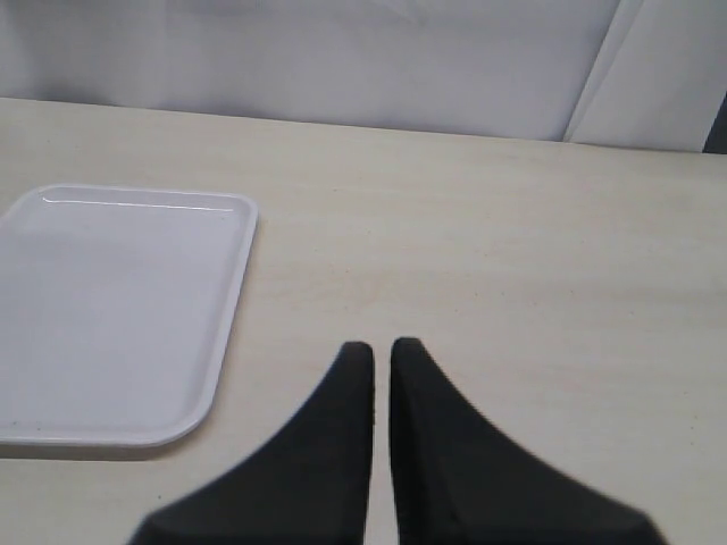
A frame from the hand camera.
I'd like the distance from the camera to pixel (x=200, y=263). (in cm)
The depth is 44.5 centimetres.

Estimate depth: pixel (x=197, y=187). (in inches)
21.4 inches or so.

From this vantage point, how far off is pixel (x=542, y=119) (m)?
Close to 0.695 metres.

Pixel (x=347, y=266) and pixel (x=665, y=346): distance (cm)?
Around 24.3 centimetres.

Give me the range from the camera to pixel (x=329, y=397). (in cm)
The depth is 8.8 centimetres.

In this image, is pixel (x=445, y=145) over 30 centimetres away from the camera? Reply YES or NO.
YES.

